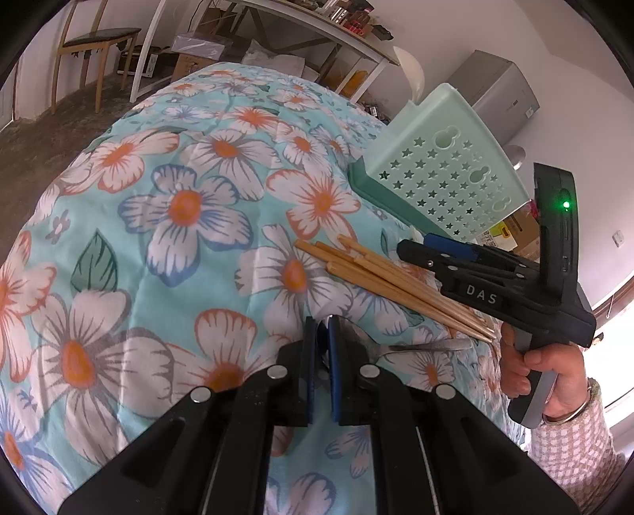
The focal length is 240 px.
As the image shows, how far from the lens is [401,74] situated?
159.0cm

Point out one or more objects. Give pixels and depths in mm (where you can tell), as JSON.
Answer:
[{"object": "floral tablecloth", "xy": [186, 206], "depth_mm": 102}, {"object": "grey fridge", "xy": [499, 94]}, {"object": "cluttered white side table", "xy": [321, 25]}]

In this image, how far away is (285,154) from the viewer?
0.16 meters

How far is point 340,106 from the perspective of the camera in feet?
1.13

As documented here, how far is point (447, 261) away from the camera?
0.16 meters

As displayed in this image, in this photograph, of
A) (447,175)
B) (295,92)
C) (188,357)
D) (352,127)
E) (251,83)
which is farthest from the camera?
(352,127)

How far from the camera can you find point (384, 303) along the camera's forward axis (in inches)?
5.90

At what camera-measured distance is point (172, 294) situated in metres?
0.08

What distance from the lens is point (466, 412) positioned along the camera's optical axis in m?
0.05

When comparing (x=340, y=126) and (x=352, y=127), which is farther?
(x=352, y=127)

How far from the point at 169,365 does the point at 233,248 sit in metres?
0.06

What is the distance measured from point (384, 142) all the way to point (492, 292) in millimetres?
164

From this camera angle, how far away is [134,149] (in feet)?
0.32

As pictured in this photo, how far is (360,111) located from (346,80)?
3.959ft

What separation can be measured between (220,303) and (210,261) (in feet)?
0.06

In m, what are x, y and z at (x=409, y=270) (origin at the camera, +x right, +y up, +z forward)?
(0.075, -0.003, 0.187)

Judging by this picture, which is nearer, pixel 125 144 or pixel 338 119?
pixel 125 144

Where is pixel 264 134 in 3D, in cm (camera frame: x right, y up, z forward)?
(-3.9, 10.0, 16.1)
